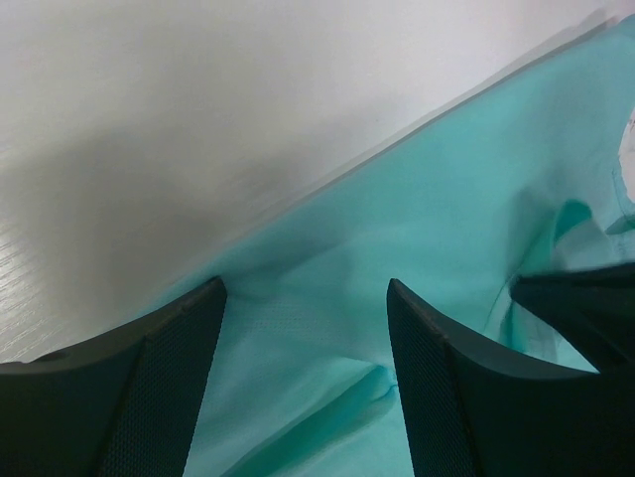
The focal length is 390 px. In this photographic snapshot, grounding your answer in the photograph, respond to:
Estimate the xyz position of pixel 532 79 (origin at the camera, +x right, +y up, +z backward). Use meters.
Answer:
(0.125, 0.095, -0.225)

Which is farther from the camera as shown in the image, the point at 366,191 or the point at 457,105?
the point at 457,105

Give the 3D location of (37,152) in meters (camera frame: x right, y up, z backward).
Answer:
(-0.084, 0.027, -0.116)

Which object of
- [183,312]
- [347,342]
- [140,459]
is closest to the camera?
[140,459]

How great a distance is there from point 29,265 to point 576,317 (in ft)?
0.824

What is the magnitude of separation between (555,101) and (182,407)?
266 mm

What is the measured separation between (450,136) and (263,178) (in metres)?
0.106

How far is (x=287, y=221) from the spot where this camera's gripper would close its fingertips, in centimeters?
2.8

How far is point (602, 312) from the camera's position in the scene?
0.194 metres

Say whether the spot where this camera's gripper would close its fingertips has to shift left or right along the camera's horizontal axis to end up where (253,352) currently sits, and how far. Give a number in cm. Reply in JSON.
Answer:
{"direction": "left", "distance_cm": 2.0}

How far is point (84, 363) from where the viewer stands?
70 mm

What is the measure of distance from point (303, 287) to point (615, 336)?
0.540ft

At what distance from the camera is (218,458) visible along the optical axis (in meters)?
0.159

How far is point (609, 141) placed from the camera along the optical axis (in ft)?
0.943

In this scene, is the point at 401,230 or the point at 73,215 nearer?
the point at 73,215

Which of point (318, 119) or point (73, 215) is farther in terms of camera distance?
point (318, 119)

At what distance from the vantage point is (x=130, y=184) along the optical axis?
0.130 meters

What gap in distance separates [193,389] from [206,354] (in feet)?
0.048

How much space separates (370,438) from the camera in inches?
8.21

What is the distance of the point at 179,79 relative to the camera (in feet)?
0.434

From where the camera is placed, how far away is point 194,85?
13.5 cm

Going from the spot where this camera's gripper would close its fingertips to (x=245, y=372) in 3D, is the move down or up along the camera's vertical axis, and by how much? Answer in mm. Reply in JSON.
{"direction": "down", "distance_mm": 36}

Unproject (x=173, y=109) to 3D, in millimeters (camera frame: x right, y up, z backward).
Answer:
(-50, 45, -133)

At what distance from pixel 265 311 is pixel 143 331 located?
0.072 meters

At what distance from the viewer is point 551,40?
23.2 cm

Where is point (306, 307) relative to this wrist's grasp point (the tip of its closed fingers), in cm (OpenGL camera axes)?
(0.1, -1.1, -1.9)

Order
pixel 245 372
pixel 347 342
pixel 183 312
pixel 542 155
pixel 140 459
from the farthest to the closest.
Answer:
pixel 542 155
pixel 347 342
pixel 245 372
pixel 183 312
pixel 140 459
